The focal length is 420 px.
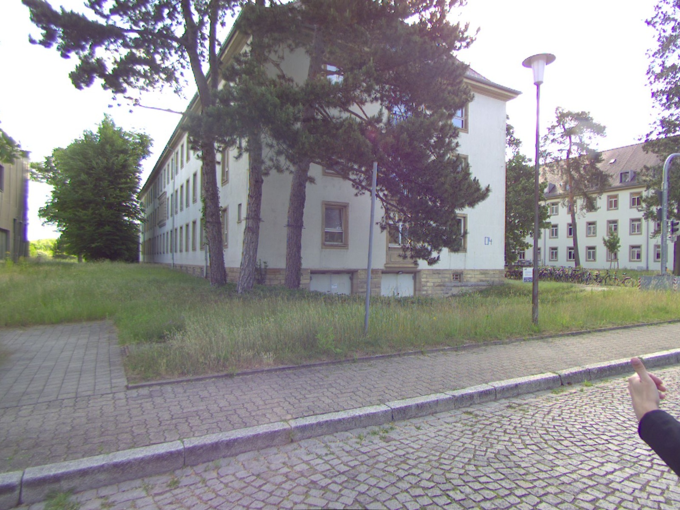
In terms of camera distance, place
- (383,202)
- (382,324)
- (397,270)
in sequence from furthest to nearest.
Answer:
(397,270) > (383,202) > (382,324)

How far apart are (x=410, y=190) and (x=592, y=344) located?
635 centimetres

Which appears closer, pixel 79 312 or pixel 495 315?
pixel 495 315

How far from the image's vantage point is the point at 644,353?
22.3ft

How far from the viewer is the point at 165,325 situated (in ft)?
22.6

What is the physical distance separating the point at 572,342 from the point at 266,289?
7955 millimetres

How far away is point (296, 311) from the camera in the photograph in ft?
25.0

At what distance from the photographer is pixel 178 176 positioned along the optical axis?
122 feet

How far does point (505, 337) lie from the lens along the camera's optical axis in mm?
7575

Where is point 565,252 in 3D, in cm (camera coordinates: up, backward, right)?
(35, -6500, 3514)

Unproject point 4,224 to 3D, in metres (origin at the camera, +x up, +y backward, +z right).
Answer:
(2.11, -29.96, -23.88)

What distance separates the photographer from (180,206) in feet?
117

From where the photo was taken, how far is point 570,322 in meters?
8.81

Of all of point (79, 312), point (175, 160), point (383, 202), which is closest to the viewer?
point (79, 312)

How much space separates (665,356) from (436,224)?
8439 mm

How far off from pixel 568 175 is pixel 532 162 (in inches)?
2011

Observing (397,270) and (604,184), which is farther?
(604,184)

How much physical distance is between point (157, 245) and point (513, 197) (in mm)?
40072

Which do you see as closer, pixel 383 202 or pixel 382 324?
pixel 382 324

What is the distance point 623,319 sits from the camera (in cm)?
963

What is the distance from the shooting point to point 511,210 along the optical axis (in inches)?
1473

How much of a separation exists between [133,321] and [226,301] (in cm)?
318

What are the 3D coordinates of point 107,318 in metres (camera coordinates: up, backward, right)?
(-1.33, -9.19, -5.09)
